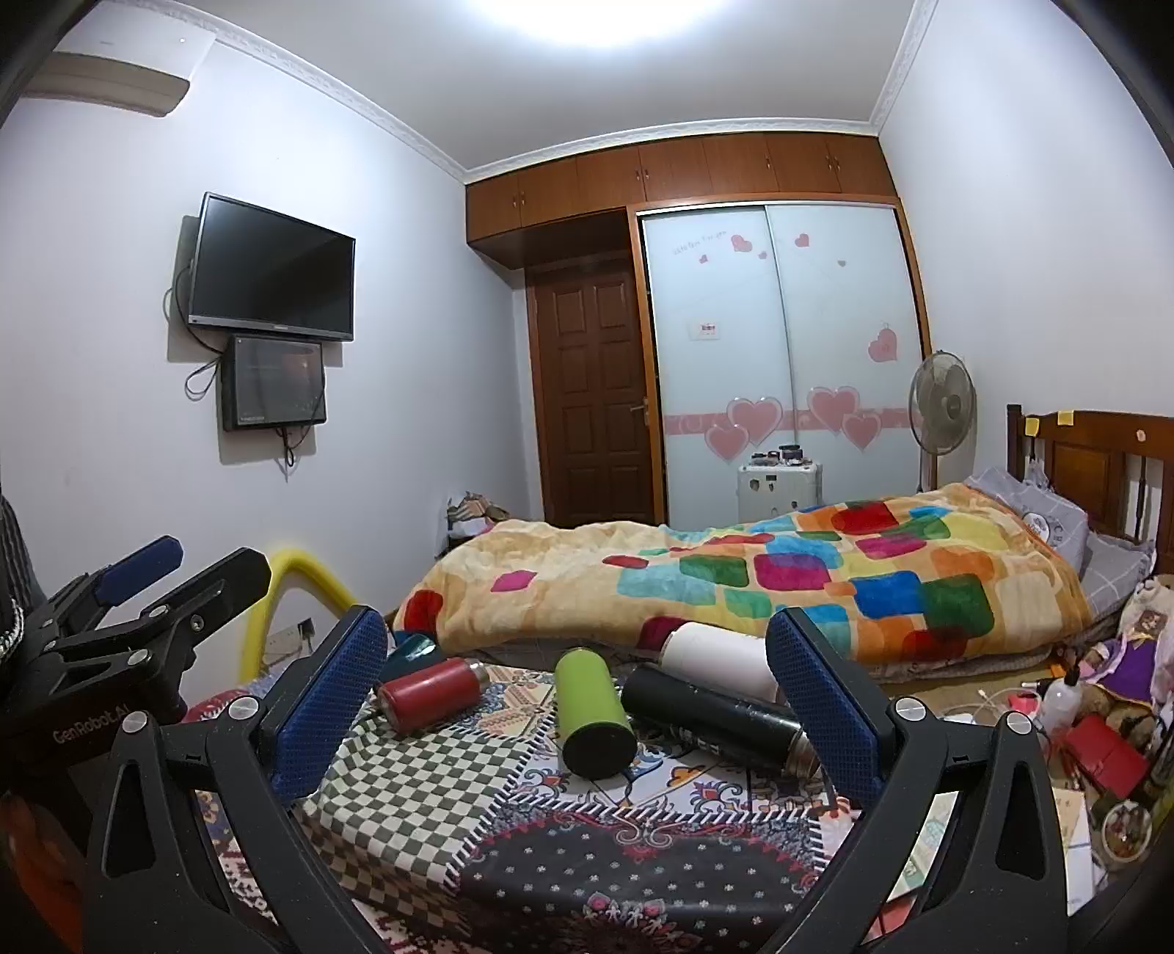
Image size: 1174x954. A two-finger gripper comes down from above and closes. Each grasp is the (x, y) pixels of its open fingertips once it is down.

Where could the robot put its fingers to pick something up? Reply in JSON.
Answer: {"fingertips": [[544, 724], [635, 717]]}

